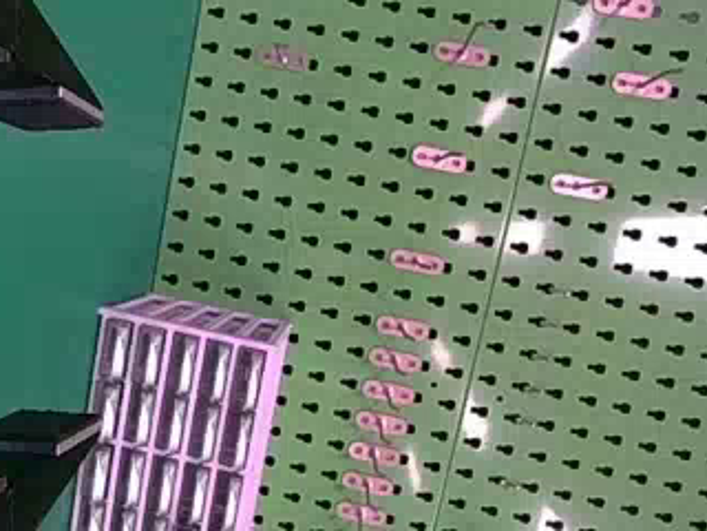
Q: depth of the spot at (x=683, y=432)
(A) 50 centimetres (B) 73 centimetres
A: (B) 73 centimetres
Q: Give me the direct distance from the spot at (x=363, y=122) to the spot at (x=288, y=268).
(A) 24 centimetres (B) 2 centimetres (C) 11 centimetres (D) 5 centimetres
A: (A) 24 centimetres
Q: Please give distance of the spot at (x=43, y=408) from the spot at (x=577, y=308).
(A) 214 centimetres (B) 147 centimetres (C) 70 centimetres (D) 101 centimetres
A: (C) 70 centimetres
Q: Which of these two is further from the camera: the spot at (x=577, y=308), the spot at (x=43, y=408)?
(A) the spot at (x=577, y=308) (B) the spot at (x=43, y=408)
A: (A) the spot at (x=577, y=308)
